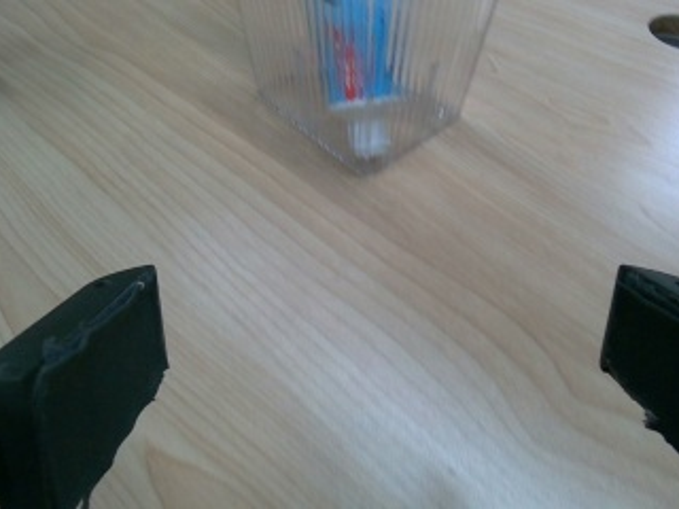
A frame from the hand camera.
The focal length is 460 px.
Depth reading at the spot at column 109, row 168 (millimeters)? It's roughly 248 millimetres from the lens.
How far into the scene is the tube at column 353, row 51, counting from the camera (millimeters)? The depth is 197 millimetres.
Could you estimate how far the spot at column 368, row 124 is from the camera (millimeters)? Close to 219 millimetres.
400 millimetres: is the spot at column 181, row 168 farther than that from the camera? No
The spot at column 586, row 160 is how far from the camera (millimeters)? Its depth is about 248 millimetres.
